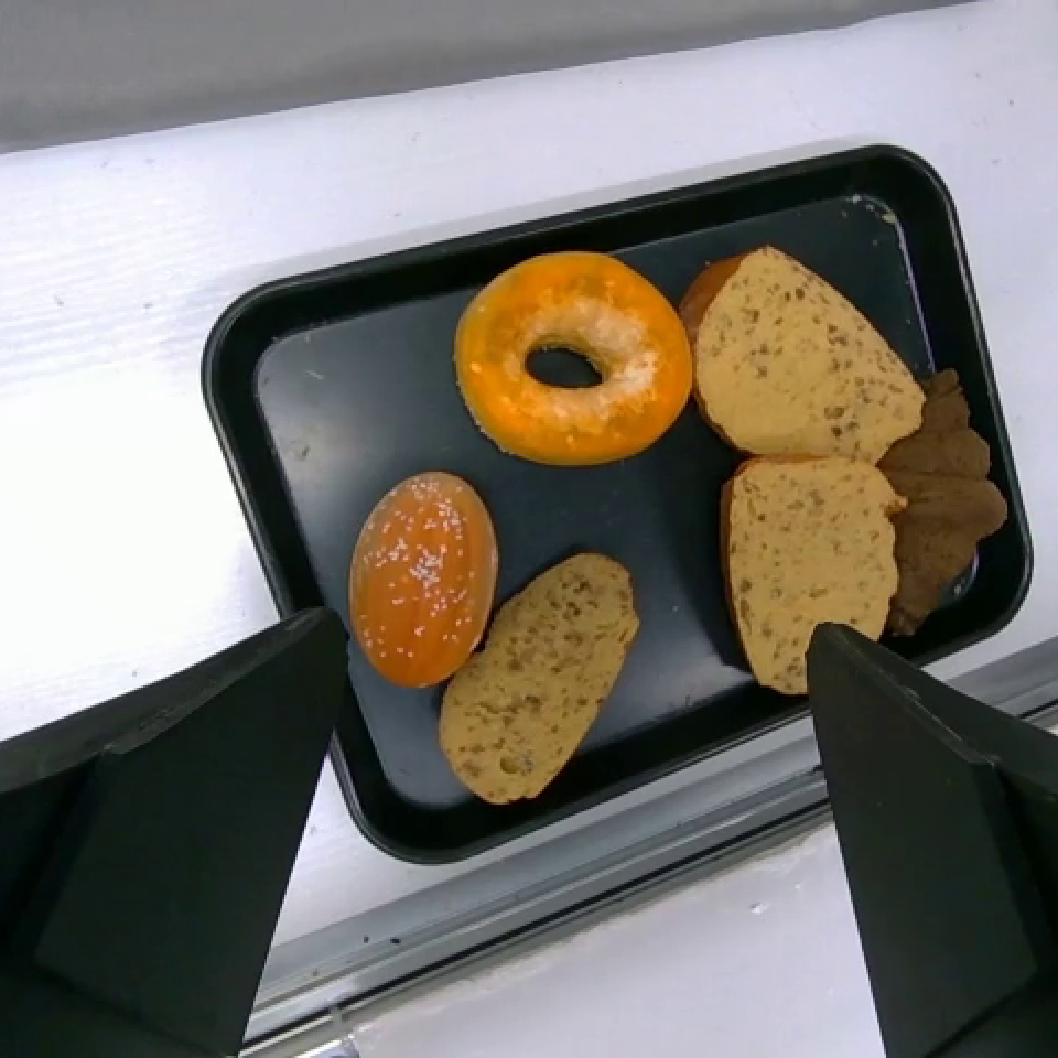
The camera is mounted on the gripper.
How wide is the orange bun at (426, 549) where the fingers would close on it? A rough figure will do. Reply in plain English. Around 2 inches across.
How wide is the donut at (585, 303) where the fingers would close on it? A rough figure will do. Reply in plain English. Around 4 inches across.
how long is the orange bun at (426, 549) actually, not in the image
A rough figure will do. Reply in plain English. Probably 3 inches.
what depth is the orange bun at (426, 549) at
A rough figure will do. Reply in plain English. I'd say 13 inches.
